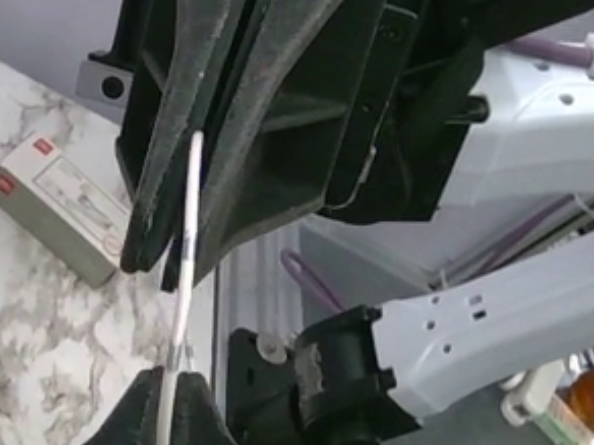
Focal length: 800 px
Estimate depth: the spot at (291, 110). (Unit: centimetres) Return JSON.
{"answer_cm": 18.5}
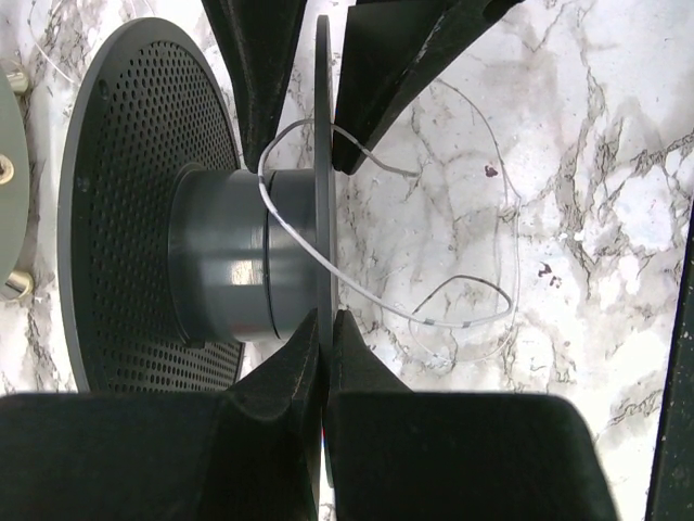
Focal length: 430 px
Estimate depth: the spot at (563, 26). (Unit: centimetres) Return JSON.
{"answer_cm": 29.4}
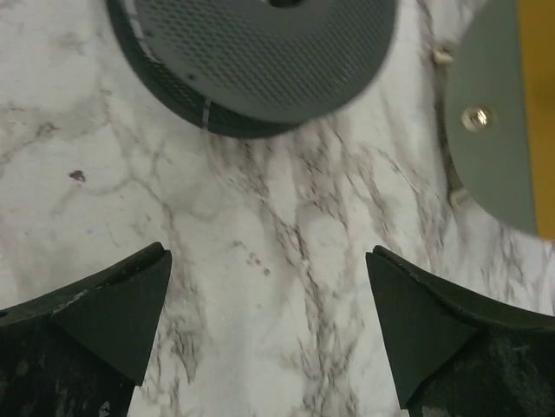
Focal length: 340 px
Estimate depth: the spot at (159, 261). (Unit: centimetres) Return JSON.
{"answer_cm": 14.3}
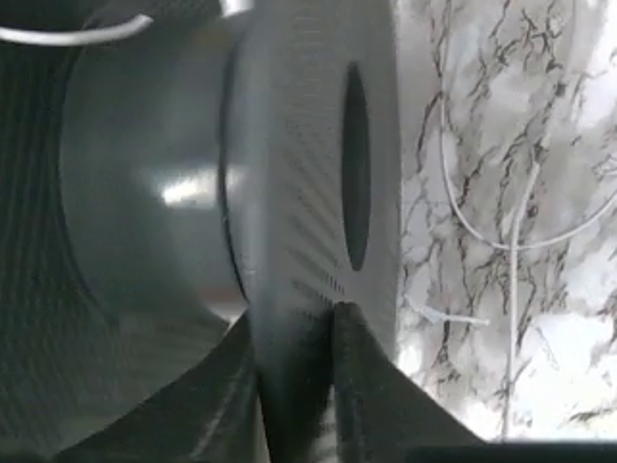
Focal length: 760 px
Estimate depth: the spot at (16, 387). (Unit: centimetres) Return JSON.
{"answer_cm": 14.4}
